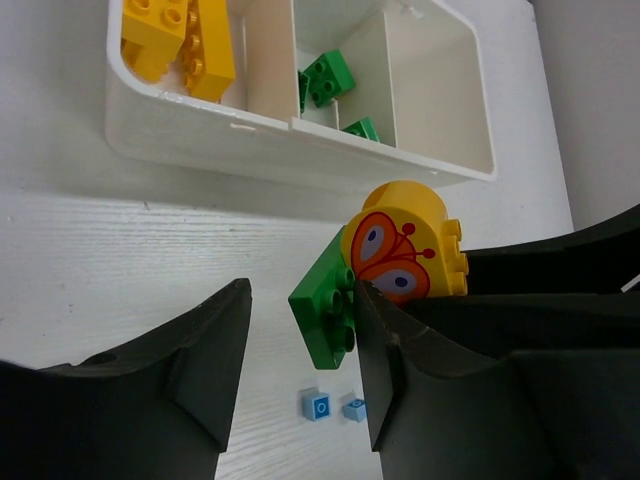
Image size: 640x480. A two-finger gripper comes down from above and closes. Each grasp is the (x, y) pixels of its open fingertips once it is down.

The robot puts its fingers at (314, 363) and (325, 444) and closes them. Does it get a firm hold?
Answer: Yes

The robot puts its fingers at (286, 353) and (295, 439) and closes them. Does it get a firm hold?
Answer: No

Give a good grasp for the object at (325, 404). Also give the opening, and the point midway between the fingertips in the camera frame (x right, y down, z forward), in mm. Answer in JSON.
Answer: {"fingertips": [[294, 413], [335, 398]], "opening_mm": 37, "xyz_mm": [-5, 115, 281]}

